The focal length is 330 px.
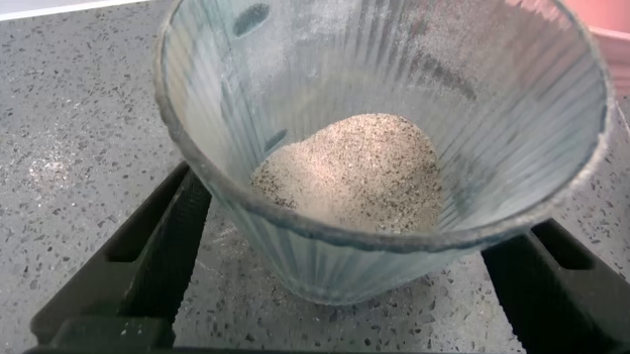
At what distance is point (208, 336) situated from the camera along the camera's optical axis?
0.133 metres

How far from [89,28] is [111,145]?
0.357 ft

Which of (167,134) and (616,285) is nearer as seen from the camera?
(616,285)

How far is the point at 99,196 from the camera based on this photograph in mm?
161

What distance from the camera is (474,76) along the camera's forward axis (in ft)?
0.339

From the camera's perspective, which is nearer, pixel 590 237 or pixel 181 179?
pixel 181 179

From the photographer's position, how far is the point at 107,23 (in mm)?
226

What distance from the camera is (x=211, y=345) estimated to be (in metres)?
0.131

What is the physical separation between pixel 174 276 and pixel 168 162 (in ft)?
0.334

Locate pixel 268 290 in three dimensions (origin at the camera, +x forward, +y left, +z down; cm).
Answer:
(14.3, 2.1, 5.0)

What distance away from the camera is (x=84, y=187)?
0.164 metres

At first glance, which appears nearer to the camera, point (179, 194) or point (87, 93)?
point (179, 194)

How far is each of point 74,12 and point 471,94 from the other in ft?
0.900

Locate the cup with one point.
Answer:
(384, 148)

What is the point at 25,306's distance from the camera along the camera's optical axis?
13.5 cm

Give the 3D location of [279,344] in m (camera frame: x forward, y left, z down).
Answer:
(0.133, 0.015, 0.069)

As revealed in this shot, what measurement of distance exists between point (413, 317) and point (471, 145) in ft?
0.254

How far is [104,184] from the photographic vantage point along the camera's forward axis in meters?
0.165
